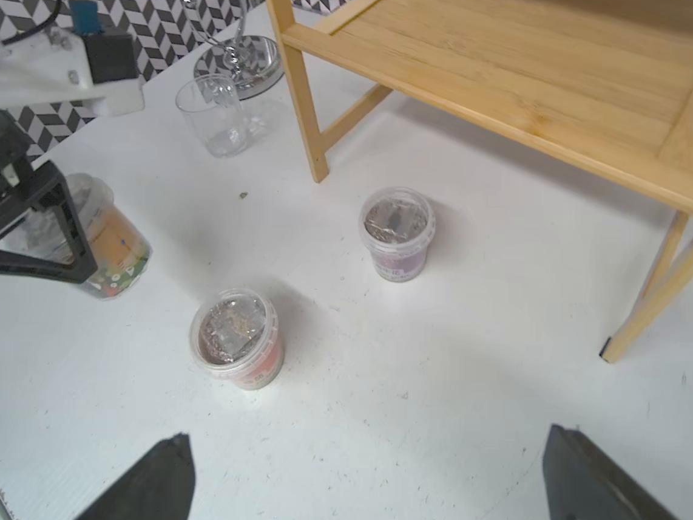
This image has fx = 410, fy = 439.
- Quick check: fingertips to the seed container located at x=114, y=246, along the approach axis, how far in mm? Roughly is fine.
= 204
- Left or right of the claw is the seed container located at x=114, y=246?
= left
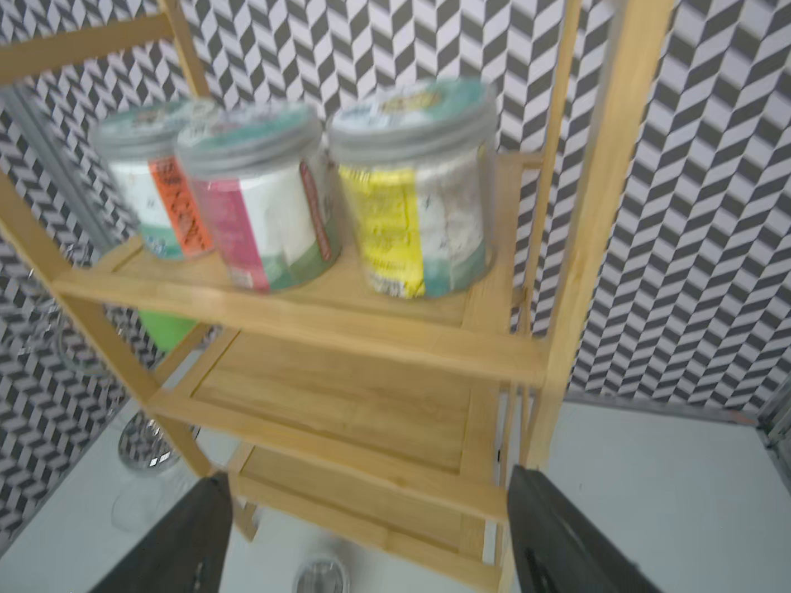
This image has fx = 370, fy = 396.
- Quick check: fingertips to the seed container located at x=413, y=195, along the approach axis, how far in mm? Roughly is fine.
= 104
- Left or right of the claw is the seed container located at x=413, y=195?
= right
